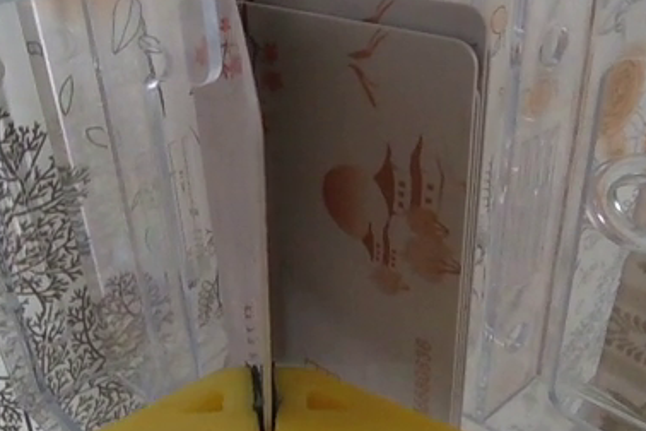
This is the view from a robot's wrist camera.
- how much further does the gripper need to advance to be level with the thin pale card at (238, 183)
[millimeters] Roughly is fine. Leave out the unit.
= 5
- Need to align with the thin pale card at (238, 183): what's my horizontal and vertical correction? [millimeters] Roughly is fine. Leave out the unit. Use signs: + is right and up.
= (-3, +32)
